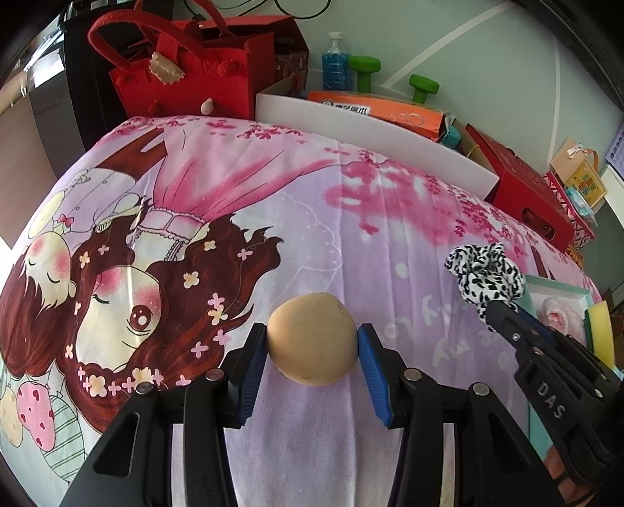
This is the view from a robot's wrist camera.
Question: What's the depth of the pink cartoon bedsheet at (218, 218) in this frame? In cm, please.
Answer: 18.8 cm

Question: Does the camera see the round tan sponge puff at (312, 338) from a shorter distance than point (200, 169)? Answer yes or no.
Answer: Yes

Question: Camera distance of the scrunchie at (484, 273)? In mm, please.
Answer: 143 mm

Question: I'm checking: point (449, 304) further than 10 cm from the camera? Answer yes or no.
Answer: Yes

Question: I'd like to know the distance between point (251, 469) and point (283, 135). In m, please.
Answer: 0.338 m

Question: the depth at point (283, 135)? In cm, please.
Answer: 28.9 cm

